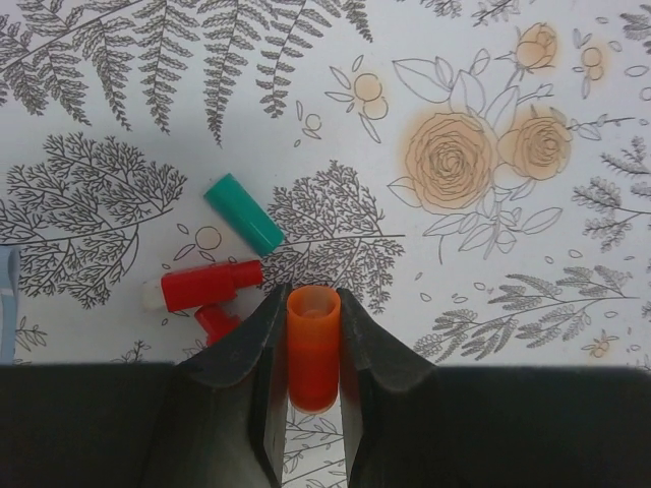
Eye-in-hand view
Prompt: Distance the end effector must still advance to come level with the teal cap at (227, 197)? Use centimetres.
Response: ~1.9 cm

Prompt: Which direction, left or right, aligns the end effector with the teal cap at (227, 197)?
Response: Left

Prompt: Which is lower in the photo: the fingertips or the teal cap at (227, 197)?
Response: The fingertips

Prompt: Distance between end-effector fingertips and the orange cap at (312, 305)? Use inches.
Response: ~0.8 in

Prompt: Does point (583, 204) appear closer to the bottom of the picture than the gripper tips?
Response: No

